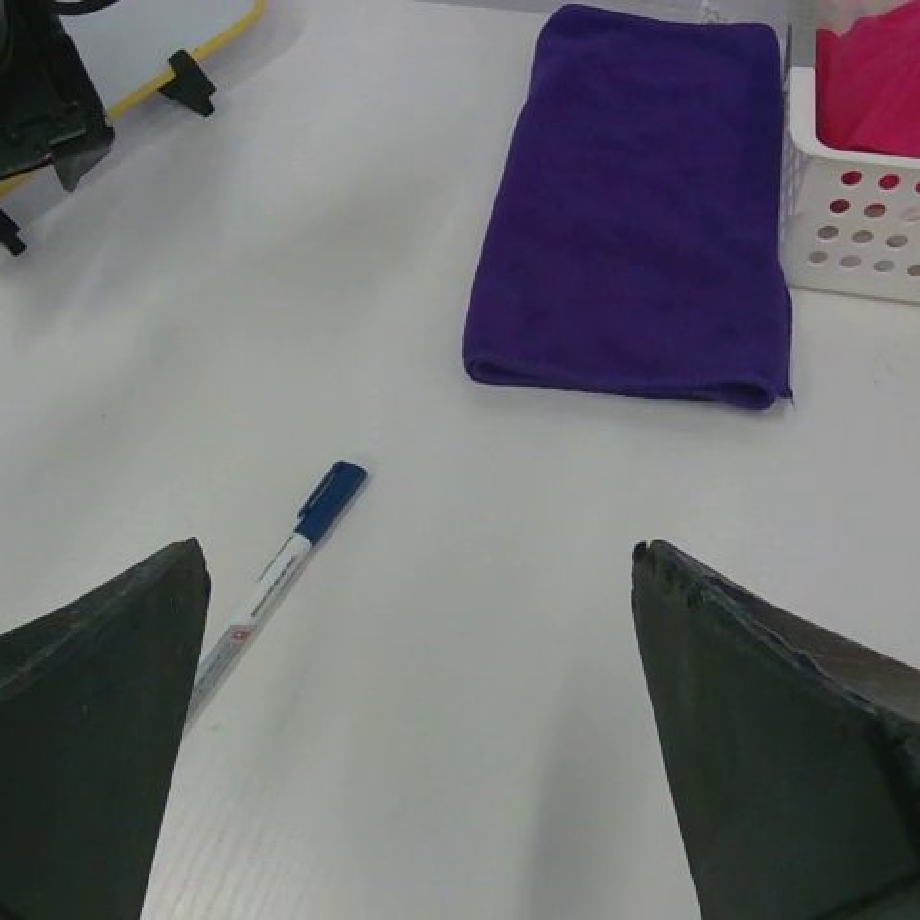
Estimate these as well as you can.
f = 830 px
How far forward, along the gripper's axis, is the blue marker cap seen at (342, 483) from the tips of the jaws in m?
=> 0.137 metres
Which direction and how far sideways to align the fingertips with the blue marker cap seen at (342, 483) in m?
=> left 0.034 metres
